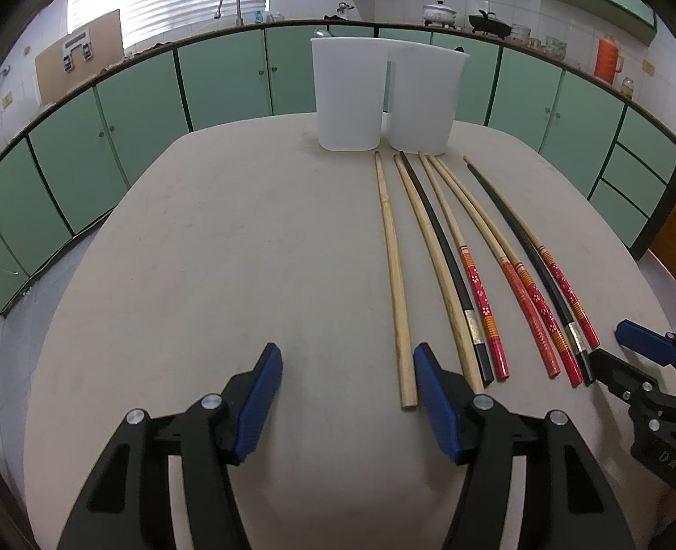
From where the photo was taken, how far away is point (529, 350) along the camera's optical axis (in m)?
0.118

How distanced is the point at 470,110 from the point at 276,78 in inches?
45.09

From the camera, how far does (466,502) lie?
3.7cm

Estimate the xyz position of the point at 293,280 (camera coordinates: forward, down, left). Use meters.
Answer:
(0.153, 0.003, 0.025)

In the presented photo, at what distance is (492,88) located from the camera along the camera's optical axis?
1.085m

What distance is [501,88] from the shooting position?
1.040m

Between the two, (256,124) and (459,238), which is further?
(256,124)

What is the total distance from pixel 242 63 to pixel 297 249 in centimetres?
149.6

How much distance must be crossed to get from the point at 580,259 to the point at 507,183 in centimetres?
11.2

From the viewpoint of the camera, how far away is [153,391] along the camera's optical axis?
107 millimetres

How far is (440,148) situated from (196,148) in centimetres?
30.2

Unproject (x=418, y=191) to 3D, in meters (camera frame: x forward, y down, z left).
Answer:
(0.212, -0.069, -0.066)

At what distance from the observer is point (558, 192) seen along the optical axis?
234 mm

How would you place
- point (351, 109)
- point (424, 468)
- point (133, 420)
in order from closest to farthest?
point (133, 420) → point (424, 468) → point (351, 109)

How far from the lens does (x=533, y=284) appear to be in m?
0.141

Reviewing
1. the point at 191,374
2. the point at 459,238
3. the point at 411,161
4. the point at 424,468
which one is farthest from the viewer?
the point at 411,161

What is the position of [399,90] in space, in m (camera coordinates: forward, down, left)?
(0.213, -0.175, -0.057)

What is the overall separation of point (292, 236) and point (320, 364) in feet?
0.294

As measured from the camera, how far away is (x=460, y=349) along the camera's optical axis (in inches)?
4.73

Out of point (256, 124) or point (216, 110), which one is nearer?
point (256, 124)

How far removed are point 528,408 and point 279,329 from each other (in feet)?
0.433

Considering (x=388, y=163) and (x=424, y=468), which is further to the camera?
(x=388, y=163)

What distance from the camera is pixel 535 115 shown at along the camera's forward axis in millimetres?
977
